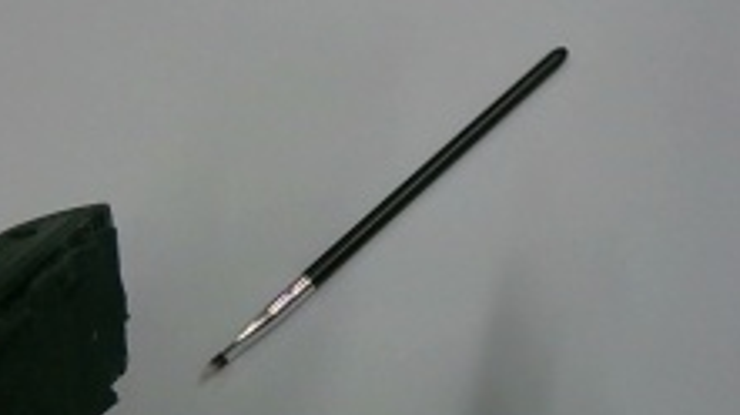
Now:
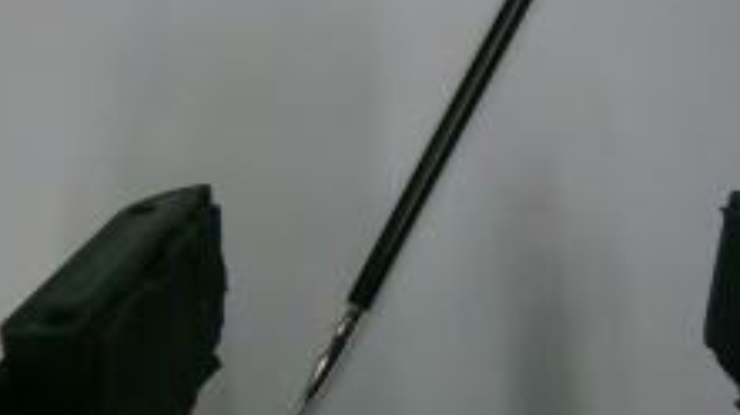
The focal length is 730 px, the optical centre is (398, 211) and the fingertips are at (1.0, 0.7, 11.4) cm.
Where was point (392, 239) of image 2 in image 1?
[355, 238]
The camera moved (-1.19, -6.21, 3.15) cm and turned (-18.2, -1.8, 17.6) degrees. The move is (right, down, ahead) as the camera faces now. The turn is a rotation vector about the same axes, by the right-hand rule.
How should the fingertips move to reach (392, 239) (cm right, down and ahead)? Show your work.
Match in image 1: (355, 238)
Lens distortion: small
With the camera's turn undone = (355, 238) rotated by (18.2, 1.8, -17.6) degrees = (351, 13)
Parallax in y = 13 − 239 = -226 px
Pixels from centre = 13 − 211 = -198 px
Depth = (focal length × move down − pixels from centre × move ahead) / parallax = (730 × (-6.21) − (-198) × 3.15) / (-226) = (-4533.3 − (-623.7)) / (-226) = -3909.6 / (-226) = 17.3 cm
Right of the camera = (x − centre x) × depth / focal length = (392 − 398) × 17.3 / 730 = -0.1 cm
Down from the camera = (y − centre y) × depth / focal length = (239 − 211) × 17.3 / 730 = 0.7 cm
From the fingertips = (right, down, depth) − fingertips = (-0.1, 0.7, 17.3) − (1.0, 0.7, 11.4) = (-1.1, 0.0, 5.9) cm
Would the fingertips close on that exact spot? no
